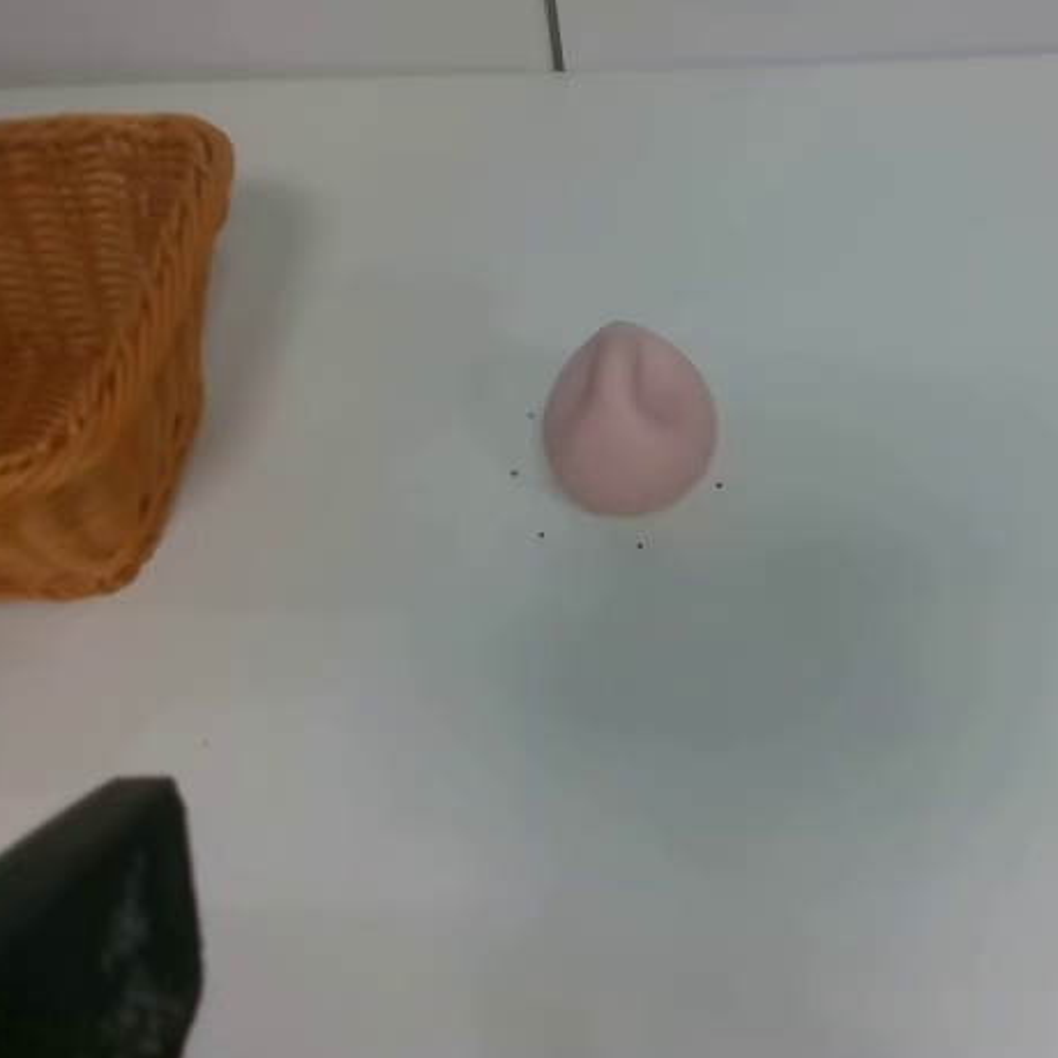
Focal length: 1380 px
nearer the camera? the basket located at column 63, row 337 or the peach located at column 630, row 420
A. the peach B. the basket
A.

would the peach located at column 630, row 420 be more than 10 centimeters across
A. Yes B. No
B.

